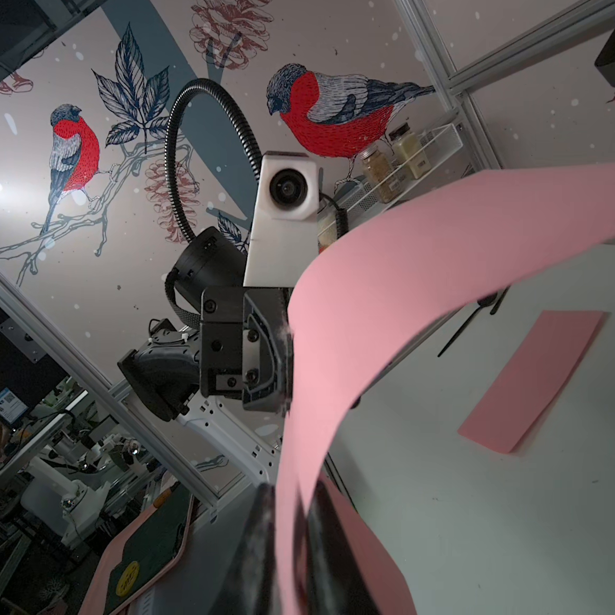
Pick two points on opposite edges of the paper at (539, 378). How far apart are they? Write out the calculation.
Real size ≈ 9.5 cm
Edges: (510, 358), (558, 392)
Size in pixels = √((558 − 510)² + (392 − 358)²) = 59 px
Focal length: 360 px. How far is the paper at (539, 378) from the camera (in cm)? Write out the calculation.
Depth = focal length × real size / size in pixels = 360 × 9.5 / 59 = 58.0 cm
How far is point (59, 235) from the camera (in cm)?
73.0
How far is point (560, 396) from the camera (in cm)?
55.3
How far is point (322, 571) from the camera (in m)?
0.070
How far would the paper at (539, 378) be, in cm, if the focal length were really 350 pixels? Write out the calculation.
Depth = focal length × real size / size in pixels = 350 × 9.5 / 59 = 56.4 cm
